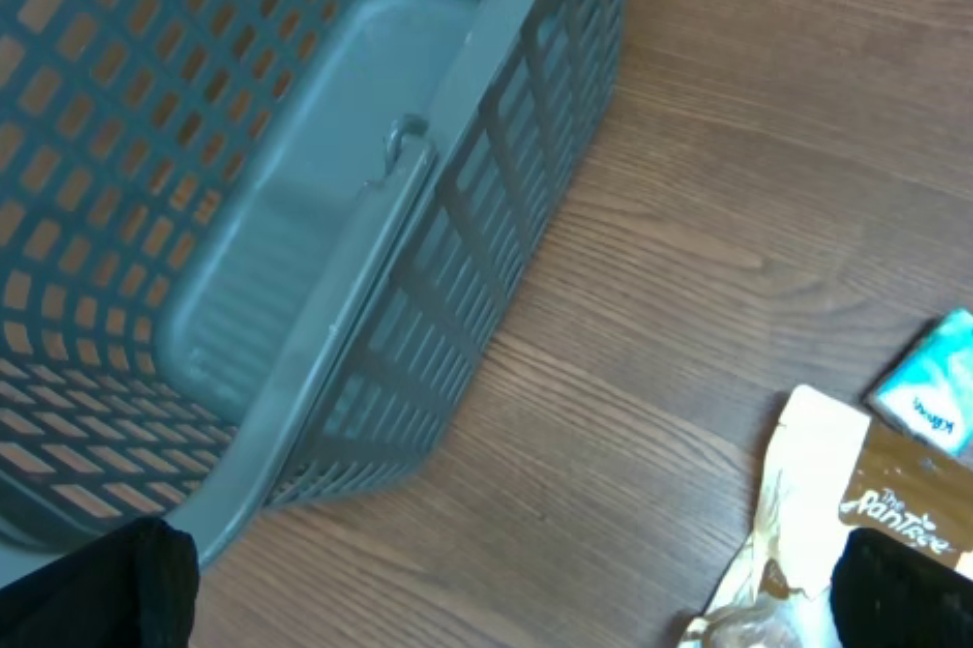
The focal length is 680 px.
### Should you shift left or right to be lined up with the beige snack bag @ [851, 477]?
A) right
B) left
A

### Determine whether the small teal pack is within 60 cm of the end-effector fingertips.
A) Yes
B) No
A

### How far back from the lens is the beige snack bag?
A) 150.7 cm
B) 73.5 cm
C) 35.8 cm
D) 17.5 cm
C

